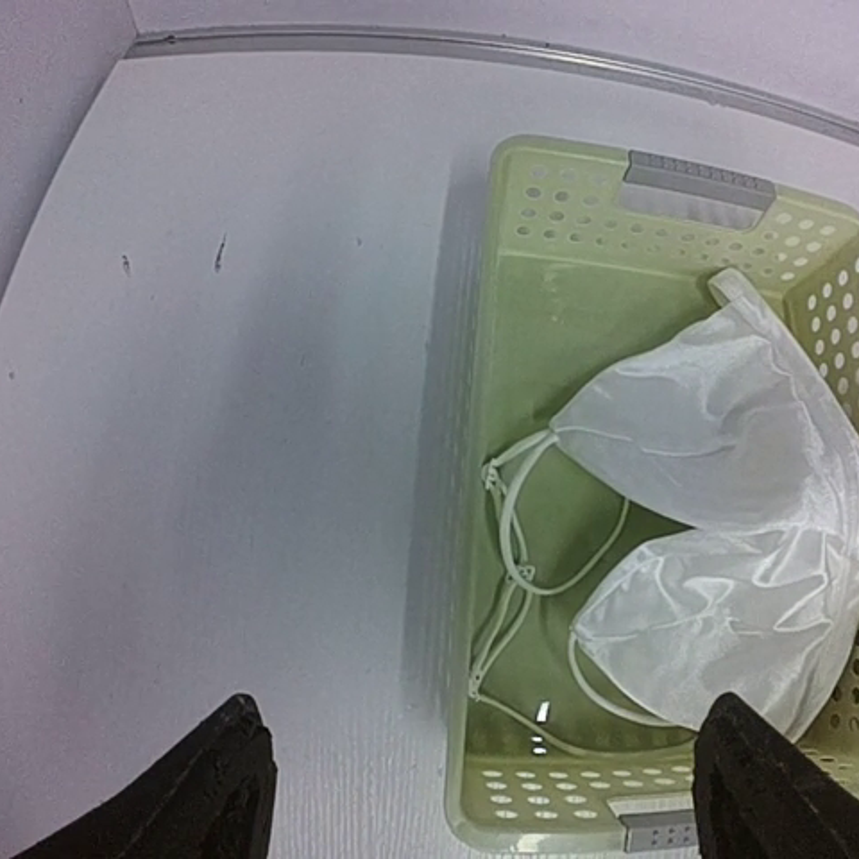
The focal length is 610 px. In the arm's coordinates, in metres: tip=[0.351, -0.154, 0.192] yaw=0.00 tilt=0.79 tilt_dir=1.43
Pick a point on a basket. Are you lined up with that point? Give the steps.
Basket: pixel (607, 240)
Going straight down, the gripper lands at: (431, 665)
Gap right in the picture ~ 0.086 m
Gap up in the picture ~ 0.214 m
Picture right, in the arm's axes = (cos(yaw), sin(yaw)) = (cos(0.00), sin(0.00)) = (1.000, 0.000)
Picture up, in the arm's axes = (-sin(yaw), cos(yaw)) = (0.000, 1.000)
Move = gap right * picture right + gap up * picture up = 0.086 * (1.000, 0.000) + 0.214 * (0.000, 1.000) = (0.086, 0.214) m
Target = tip + move = (0.351, -0.154) + (0.086, 0.214) = (0.437, 0.060) m
Distance to move = sqrt(0.086**2 + 0.214**2) = 0.231 m
Lined up (within 0.02 m)? 0.231 >= 0.02, so no
